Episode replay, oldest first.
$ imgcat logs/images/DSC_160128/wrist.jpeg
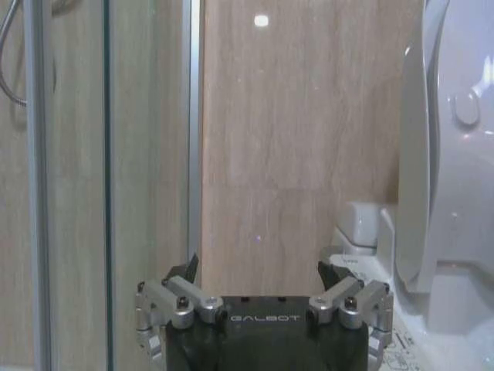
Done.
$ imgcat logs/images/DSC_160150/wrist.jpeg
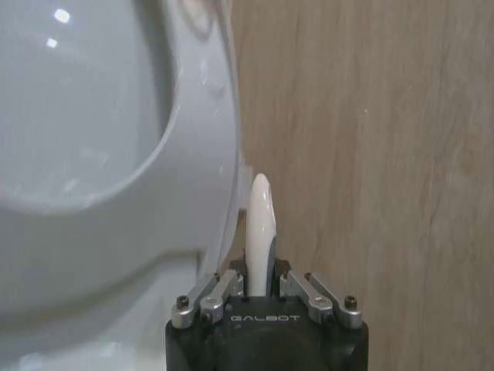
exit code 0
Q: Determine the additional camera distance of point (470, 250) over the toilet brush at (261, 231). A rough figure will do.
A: 0.16 metres more distance.
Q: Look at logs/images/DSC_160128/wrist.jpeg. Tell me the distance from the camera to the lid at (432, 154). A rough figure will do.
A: That's 0.34 metres.
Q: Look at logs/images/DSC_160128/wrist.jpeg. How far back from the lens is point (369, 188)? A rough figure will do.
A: Around 0.68 metres.
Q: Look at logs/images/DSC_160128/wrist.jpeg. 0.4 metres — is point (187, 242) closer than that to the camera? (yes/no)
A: no
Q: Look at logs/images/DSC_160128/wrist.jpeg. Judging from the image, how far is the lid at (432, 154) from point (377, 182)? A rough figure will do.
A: That's roughly 0.36 metres.
